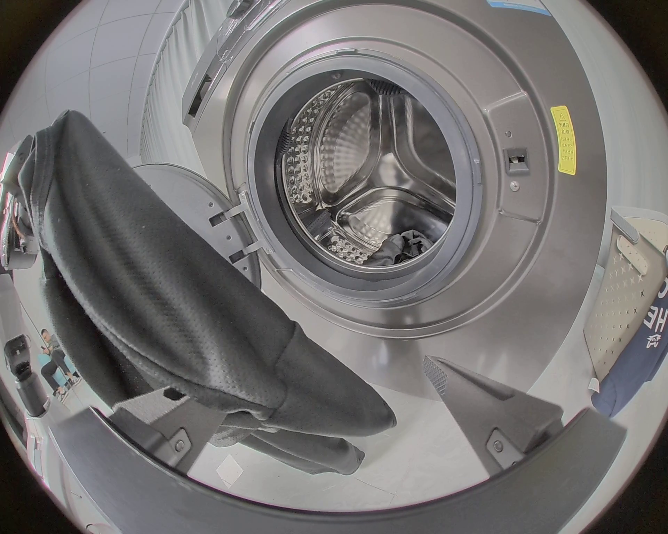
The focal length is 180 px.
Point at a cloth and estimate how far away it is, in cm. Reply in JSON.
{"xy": [402, 247], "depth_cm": 38.3}
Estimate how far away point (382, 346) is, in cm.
30.7
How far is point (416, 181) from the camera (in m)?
0.387
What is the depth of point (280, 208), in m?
0.324
